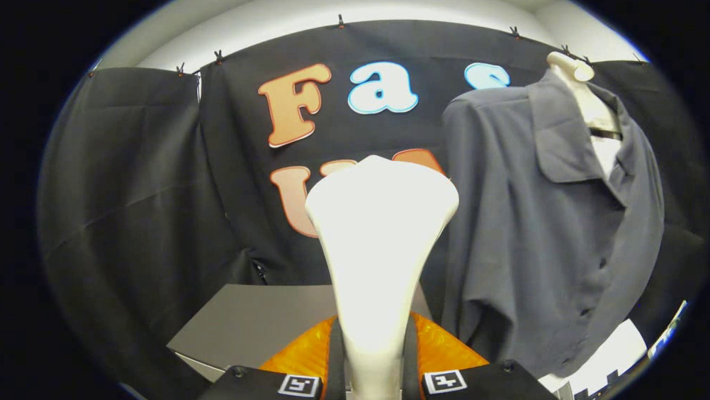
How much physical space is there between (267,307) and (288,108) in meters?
0.760

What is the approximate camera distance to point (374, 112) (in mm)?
762

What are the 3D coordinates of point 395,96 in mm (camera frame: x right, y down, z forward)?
(136, -436, 740)

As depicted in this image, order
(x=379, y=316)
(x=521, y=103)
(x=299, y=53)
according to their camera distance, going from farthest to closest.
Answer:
(x=299, y=53)
(x=521, y=103)
(x=379, y=316)

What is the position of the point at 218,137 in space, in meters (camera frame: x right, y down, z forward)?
(-0.587, -0.316, 0.813)

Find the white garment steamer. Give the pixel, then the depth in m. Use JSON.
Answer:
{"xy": [376, 254], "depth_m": 0.108}

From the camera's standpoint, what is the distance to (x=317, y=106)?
774 mm

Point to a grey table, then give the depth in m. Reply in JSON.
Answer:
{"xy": [246, 322], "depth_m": 0.356}

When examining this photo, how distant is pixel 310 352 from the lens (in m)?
0.076

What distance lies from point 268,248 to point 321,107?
0.726 metres

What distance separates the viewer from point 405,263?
106mm

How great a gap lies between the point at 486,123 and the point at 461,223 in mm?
123

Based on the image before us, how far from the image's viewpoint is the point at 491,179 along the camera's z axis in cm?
18.3

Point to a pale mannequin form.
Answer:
(576,81)

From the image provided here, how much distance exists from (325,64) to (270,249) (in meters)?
0.936

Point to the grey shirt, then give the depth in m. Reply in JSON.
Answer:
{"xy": [544, 225], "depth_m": 0.176}

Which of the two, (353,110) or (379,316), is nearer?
(379,316)

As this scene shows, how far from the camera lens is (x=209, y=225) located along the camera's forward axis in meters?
0.801

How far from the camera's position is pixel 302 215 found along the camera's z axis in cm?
91.4

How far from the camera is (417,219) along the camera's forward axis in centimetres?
11.5

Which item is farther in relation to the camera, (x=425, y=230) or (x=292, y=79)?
(x=292, y=79)
